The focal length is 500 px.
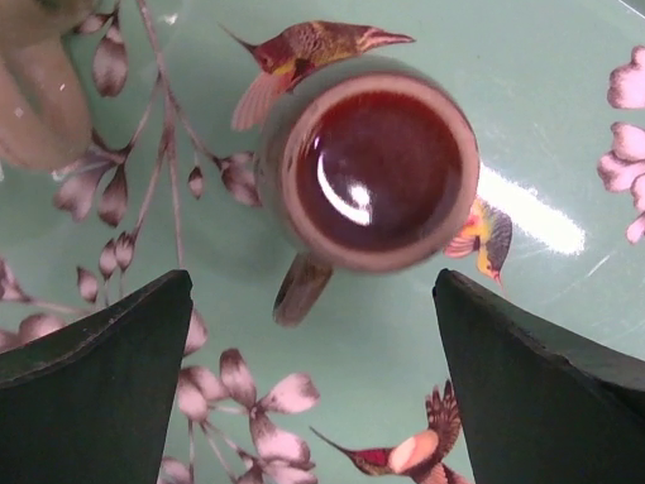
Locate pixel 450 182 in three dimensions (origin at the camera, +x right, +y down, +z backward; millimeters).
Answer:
(27, -13, -104)

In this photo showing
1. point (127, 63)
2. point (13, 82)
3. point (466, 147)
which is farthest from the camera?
point (127, 63)

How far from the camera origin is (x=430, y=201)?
4.13 inches

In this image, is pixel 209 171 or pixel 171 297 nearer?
pixel 171 297

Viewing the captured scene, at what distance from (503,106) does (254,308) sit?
4.83 inches

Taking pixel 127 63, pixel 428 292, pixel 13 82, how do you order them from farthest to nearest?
pixel 428 292
pixel 127 63
pixel 13 82

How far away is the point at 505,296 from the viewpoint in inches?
7.82

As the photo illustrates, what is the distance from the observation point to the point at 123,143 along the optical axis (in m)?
0.183

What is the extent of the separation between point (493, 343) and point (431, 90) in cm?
5.4

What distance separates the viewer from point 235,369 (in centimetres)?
20.2

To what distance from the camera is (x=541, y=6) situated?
177 millimetres

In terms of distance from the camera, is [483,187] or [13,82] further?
[483,187]

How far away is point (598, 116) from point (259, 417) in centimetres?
17.9

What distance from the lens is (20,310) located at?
0.195 metres

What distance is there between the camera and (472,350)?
11.7 centimetres

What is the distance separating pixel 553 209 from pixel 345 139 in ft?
0.408

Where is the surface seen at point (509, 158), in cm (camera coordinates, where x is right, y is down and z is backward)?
(7.1, -3.2, -18.7)

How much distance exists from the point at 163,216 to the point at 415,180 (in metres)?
0.117

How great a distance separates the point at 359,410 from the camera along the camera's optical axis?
0.680 ft

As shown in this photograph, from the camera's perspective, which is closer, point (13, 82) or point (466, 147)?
point (466, 147)

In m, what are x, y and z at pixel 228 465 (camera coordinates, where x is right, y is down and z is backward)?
(-0.040, 0.095, -0.211)

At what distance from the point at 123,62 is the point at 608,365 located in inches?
6.91

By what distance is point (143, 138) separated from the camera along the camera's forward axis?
18.3 centimetres
